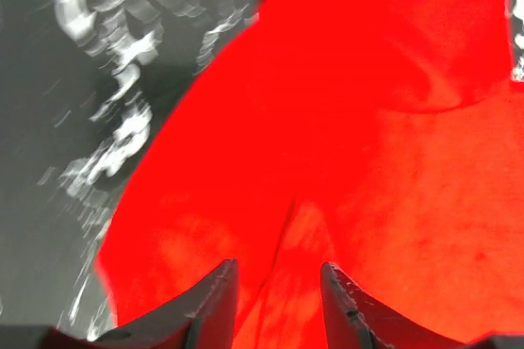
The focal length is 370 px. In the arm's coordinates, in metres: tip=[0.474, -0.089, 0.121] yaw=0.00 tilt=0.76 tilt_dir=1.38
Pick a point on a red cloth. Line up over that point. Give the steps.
Red cloth: pixel (361, 134)
Where the gripper would land: (252, 231)
Error right in the picture ~ 0.075 m
Error up in the picture ~ 0.068 m
Picture right, in the arm's axes = (cos(yaw), sin(yaw)) = (cos(0.00), sin(0.00)) = (1.000, 0.000)
Picture up, in the arm's axes = (-sin(yaw), cos(yaw)) = (0.000, 1.000)
Move = error right * picture right + error up * picture up = 0.075 * (1.000, 0.000) + 0.068 * (0.000, 1.000) = (0.075, 0.068) m
New position = tip + move = (0.474, -0.089) + (0.075, 0.068) = (0.549, -0.021) m
Length of the move = sqrt(0.075**2 + 0.068**2) = 0.101 m
Lined up before moving (within 0.02 m)? 0.101 >= 0.02, so no
